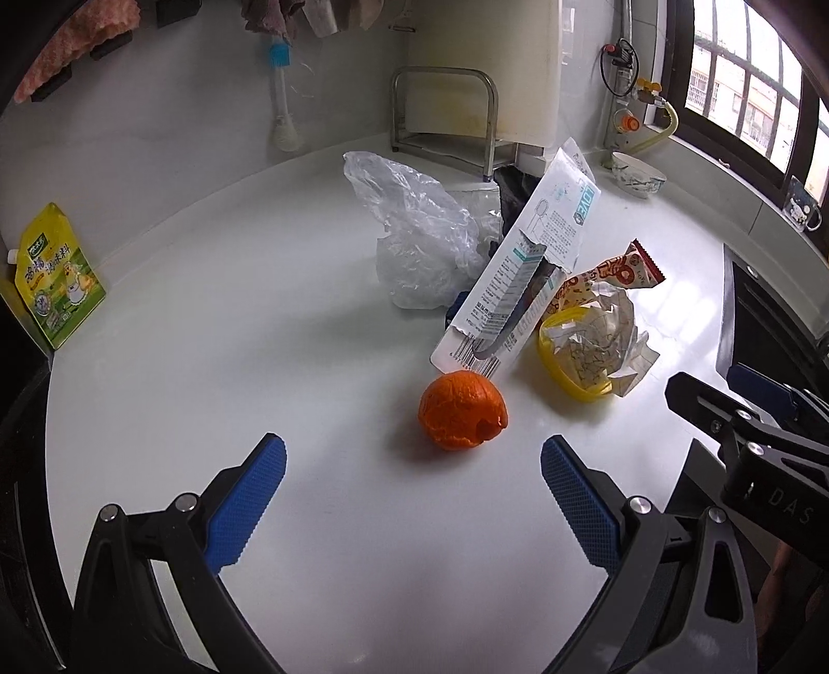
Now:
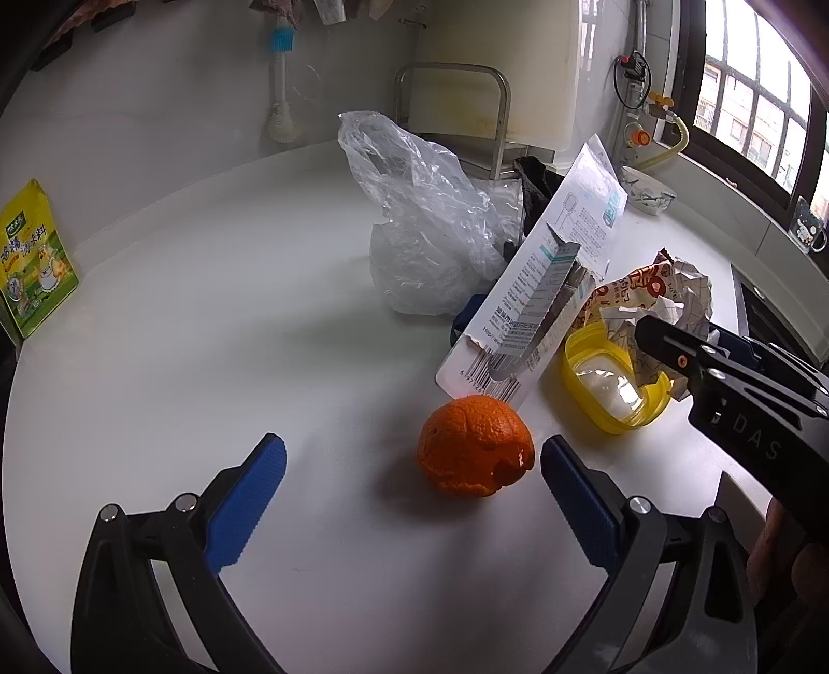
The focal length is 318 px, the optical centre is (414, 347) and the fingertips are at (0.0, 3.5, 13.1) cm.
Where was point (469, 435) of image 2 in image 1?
[454, 399]
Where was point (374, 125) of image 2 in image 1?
[372, 163]
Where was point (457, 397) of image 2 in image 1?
[447, 372]
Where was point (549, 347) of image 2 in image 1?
[524, 331]
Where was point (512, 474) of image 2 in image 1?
[490, 430]
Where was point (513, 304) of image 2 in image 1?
[490, 298]
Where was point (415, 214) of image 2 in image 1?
[410, 229]
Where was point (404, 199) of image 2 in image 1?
[401, 217]
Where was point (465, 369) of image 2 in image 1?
[453, 351]
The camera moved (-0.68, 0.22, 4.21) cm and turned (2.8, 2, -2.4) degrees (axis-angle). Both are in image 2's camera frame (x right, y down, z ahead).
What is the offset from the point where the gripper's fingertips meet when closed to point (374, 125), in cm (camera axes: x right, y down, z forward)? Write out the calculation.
Same point in image 1: (372, 163)
Lens distortion: too large to triangulate
Depth by eye: about 11.3 cm
Right of the camera: about -1.7 cm
Down from the camera: about -9.6 cm
From the fingertips = (right, down, depth) - fingertips = (-1.7, -9.6, 11.3) - (0.0, 3.5, 13.1) = (-1.7, -13.1, -1.8) cm
Would the fingertips close on that exact spot? no
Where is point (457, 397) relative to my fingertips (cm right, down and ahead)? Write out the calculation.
Same point in image 1: (447, 372)
Lens distortion: small
Corrected for the turn = (447, 372) rotated by (-2.8, -2, 2.4) degrees = (435, 389)
Disparity in x = 435 - 457 = -22 px
Pixels from centre = 435 - 414 = 21 px
Depth = (focal length * move right - pixels from centre * move ahead) / disparity = (318 * (-0.68) - 21 * 4.21) / (-22) = (-216.24 - 88.41) / (-22) = -304.65 / (-22) = 13.8 cm
Right of the camera = (x - centre x) * depth / focal length = (457 - 414) * 13.8 / 318 = 1.9 cm
Down from the camera = (y - centre y) * depth / focal length = (397 - 347) * 13.8 / 318 = 2.2 cm
From the fingertips = (right, down, depth) - fingertips = (1.9, 2.2, 13.8) - (0.0, 3.5, 13.1) = (1.9, -1.3, 0.7) cm
Would the fingertips close on that exact spot? maybe
